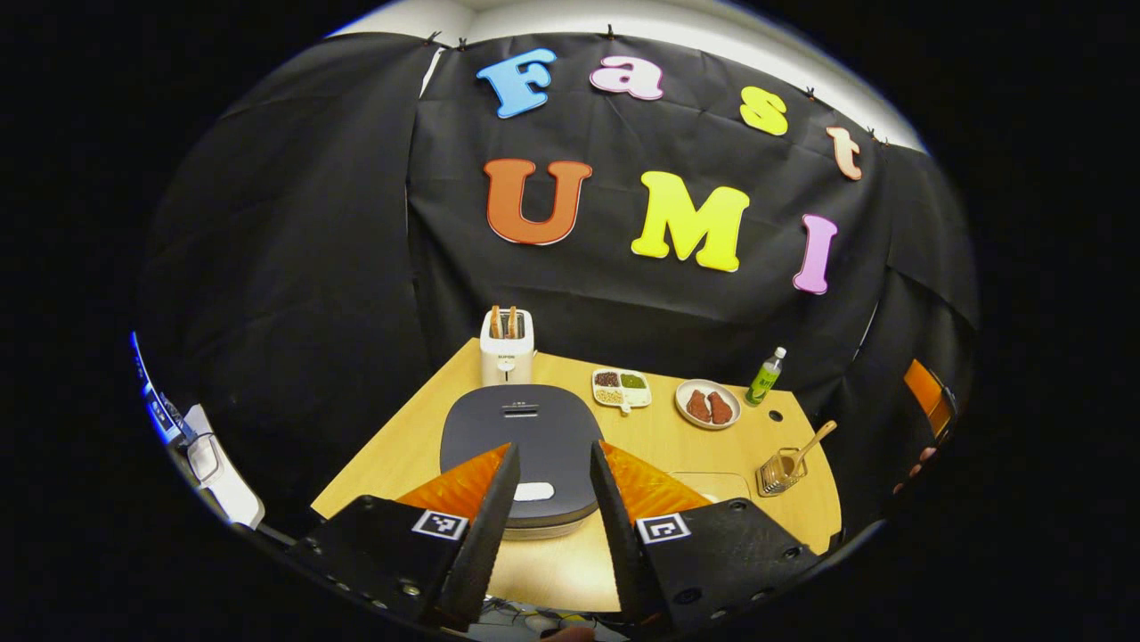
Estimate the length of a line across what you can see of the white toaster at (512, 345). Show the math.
Real size ≈ 11.2 cm
Edges: (480, 346), (534, 345)
Size in pixels = √((534 − 480)² + (346 − 345)²) = 54 px
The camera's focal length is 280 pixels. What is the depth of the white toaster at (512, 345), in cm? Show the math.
Depth = focal length × real size ÷ size in pixels = 280 × 11.2 ÷ 54 = 58.1 cm
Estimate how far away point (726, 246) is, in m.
0.710
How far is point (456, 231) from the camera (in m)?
0.776
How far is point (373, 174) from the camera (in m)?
0.549
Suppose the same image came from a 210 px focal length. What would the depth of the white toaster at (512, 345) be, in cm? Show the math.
Depth = focal length × real size ÷ size in pixels = 210 × 11.2 ÷ 54 = 43.6 cm
